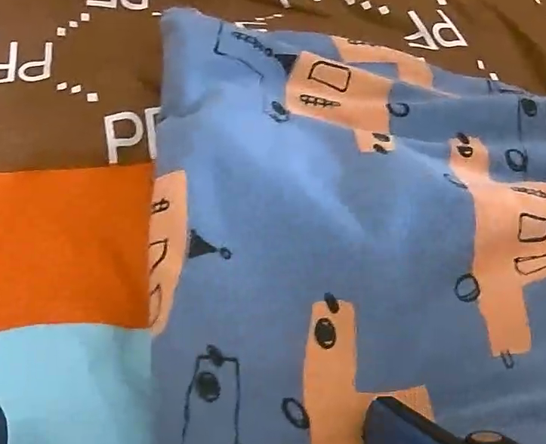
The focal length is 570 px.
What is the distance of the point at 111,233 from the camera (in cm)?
19.5

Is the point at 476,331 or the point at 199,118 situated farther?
the point at 199,118

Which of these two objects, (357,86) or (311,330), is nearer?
(311,330)

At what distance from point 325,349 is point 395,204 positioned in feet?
0.174

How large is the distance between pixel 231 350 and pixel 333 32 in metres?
0.180

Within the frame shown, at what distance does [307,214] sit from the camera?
17.3 centimetres

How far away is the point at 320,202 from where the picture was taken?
176mm

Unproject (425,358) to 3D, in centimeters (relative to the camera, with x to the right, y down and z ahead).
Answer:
(4.6, 3.9, 15.8)

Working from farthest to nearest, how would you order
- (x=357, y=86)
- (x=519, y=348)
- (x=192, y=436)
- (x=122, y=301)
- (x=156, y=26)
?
(x=156, y=26) > (x=357, y=86) > (x=122, y=301) > (x=519, y=348) > (x=192, y=436)

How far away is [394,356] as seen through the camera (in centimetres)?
15.8

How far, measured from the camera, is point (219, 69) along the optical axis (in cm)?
20.3

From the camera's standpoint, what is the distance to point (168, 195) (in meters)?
0.171

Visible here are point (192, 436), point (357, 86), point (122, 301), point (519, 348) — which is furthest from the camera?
point (357, 86)

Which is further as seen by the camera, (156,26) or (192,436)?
(156,26)

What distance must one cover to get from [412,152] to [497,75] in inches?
4.07

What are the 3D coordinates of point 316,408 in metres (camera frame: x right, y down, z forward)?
(0.013, 0.050, 0.147)

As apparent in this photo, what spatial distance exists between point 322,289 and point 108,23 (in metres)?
0.178

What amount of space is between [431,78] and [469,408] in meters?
0.147

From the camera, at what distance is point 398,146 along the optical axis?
0.194 m

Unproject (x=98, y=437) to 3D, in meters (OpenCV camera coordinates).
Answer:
(-0.048, 0.061, 0.145)

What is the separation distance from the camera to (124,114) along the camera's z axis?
22.1cm

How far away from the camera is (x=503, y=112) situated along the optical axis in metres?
0.204

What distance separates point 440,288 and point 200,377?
0.078 meters
